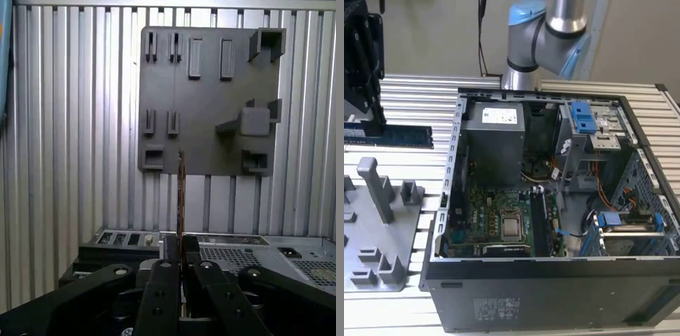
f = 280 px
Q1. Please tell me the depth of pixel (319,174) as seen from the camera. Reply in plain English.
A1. I'd say 433 mm.

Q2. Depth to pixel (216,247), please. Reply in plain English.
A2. 371 mm from the camera.

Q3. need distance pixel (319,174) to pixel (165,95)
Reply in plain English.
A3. approx 266 mm

